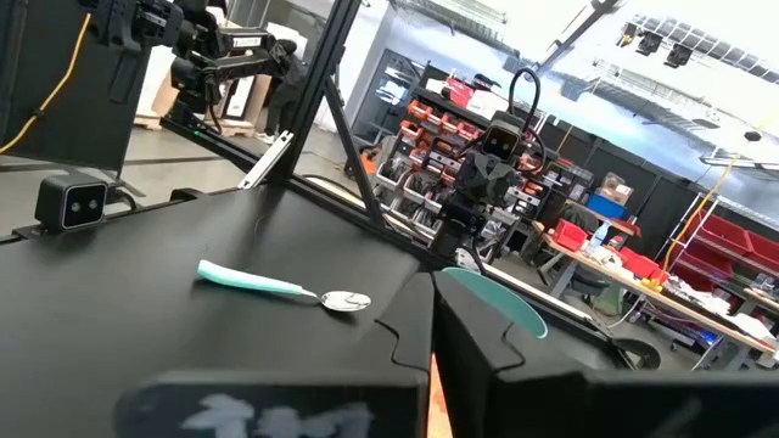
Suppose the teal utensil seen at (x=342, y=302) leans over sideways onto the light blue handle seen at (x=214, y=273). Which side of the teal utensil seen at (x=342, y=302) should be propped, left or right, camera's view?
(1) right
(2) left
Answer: 2
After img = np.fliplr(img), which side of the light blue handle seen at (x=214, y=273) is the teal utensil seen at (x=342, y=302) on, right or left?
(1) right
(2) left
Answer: 2
